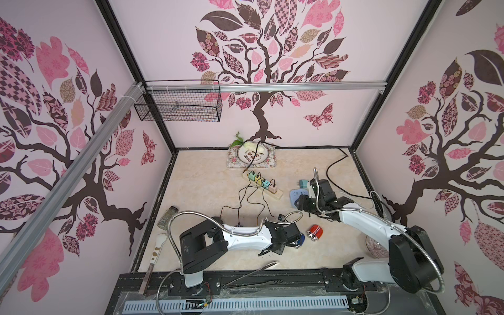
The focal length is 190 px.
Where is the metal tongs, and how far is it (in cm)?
(276, 263), 80.5 cm
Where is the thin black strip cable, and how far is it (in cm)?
(261, 142), 123.7 cm
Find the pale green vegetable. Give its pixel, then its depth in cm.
(250, 145), 118.3 cm
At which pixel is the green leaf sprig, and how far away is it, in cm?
(239, 141), 120.7 cm
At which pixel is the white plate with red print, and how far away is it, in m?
(262, 155), 1.183 m
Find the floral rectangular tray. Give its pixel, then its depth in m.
(233, 161), 1.159 m
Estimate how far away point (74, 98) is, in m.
0.592
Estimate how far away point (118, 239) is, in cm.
61.9
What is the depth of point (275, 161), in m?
1.155
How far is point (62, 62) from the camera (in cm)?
55.6
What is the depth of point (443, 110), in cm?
68.7
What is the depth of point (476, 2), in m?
0.586
